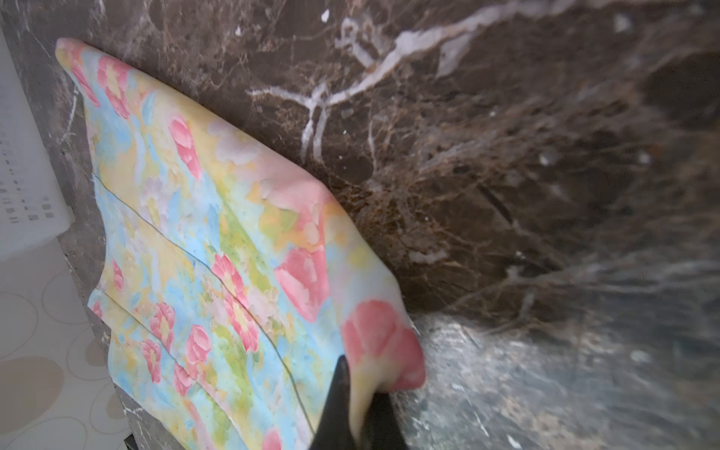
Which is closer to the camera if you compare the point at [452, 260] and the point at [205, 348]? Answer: the point at [452, 260]
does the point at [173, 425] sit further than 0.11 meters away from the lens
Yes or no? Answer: yes
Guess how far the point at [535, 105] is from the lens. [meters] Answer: 0.076 meters
